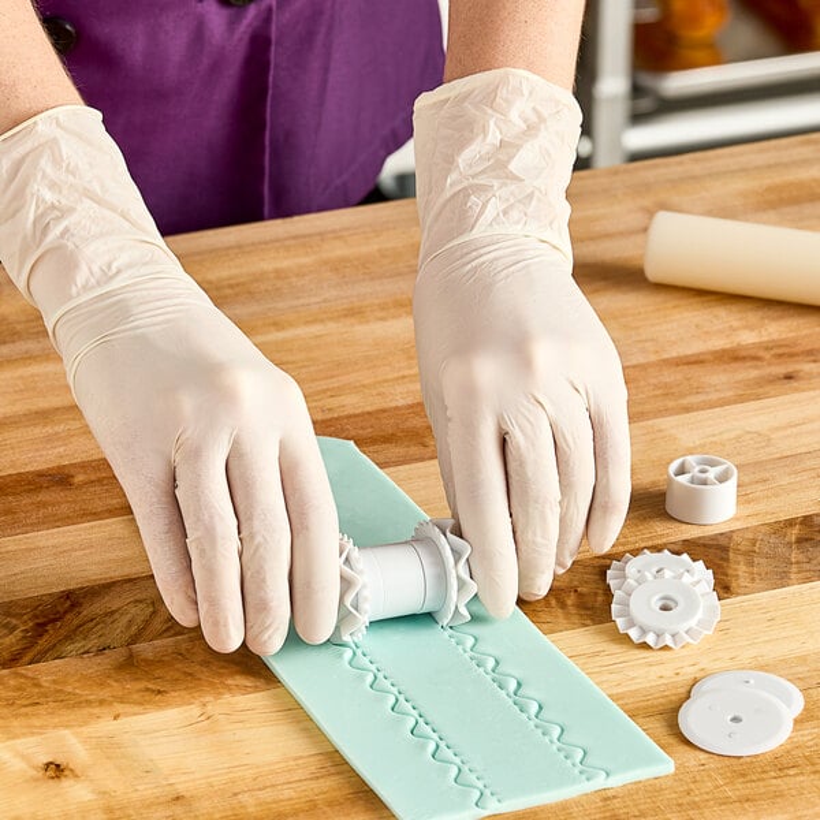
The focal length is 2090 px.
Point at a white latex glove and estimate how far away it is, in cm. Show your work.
Pixel: (513, 336)
Edges: (484, 74), (541, 595)
Size in pixels = √((541 - 484)² + (595 - 74)²) = 524 px
Actual size ≈ 21.4 cm
Distance = focal length × actual size / size in pixels = 2090 × 21.4 / 524 = 85.4 cm
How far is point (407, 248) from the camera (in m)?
1.135
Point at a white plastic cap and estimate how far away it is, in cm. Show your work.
Pixel: (701, 489)
Edges: (667, 488), (737, 491)
Size in pixels = √((737 - 667)² + (491 - 488)²) = 70 px
Actual size ≈ 3.0 cm
Distance = focal length × actual size / size in pixels = 2090 × 3.0 / 70 = 89.6 cm
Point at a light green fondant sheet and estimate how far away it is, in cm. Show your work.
Pixel: (457, 693)
Edges: (321, 447), (584, 791)
Size in pixels = √((584 - 321)² + (791 - 447)²) = 433 px
Actual size ≈ 16.6 cm
Distance = focal length × actual size / size in pixels = 2090 × 16.6 / 433 = 80.1 cm
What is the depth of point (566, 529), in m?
0.855
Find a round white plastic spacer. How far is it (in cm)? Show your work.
Pixel: (735, 722)
Edges: (678, 719), (791, 723)
Size in pixels = √((791 - 678)² + (723 - 719)²) = 113 px
Actual size ≈ 4.2 cm
Distance = focal length × actual size / size in pixels = 2090 × 4.2 / 113 = 77.7 cm
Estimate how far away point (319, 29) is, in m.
1.185
